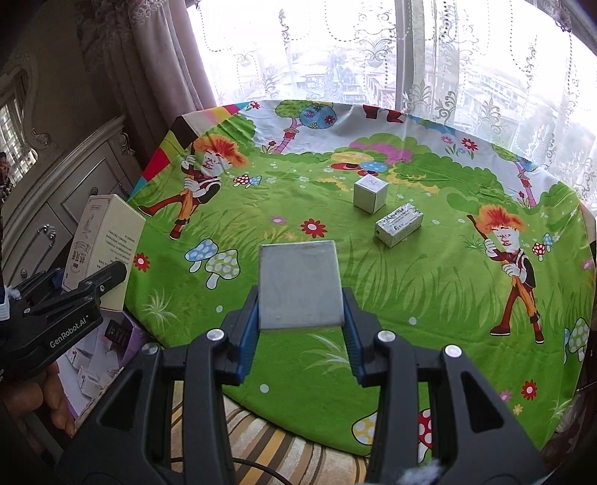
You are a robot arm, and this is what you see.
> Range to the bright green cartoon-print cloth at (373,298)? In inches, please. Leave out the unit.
9.9
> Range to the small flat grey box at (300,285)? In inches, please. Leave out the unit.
4.1
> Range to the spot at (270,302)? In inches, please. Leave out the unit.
3.9
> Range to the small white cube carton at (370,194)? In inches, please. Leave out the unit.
12.7
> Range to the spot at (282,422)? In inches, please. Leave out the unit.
6.7
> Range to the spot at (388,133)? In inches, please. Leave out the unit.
18.9
